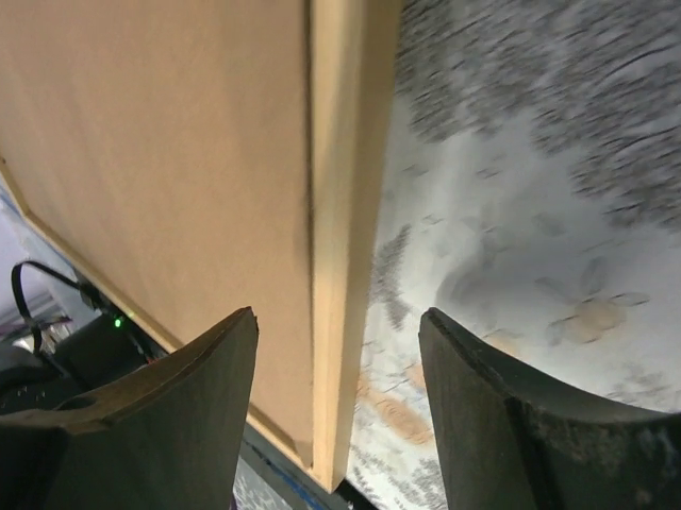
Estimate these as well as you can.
Tell me which of point (x=235, y=392) and point (x=243, y=131) sits nearer to the lens.
Point (x=235, y=392).

Distance of point (x=116, y=200) from the lens, in cm? Roughly is fine.
29cm.

Find the depth of point (x=235, y=372). Give it in cm. Roughly is fine.
12cm.

Estimate the real-world distance between point (x=148, y=438) and point (x=613, y=288). Give it in cm. Roughly is fine.
11cm.

i need the depth for point (x=613, y=288)
Give it in cm. Roughly is fine.
11cm.

Okay, point (x=286, y=232) versus point (x=148, y=438): which one's closer to the camera?
Point (x=148, y=438).

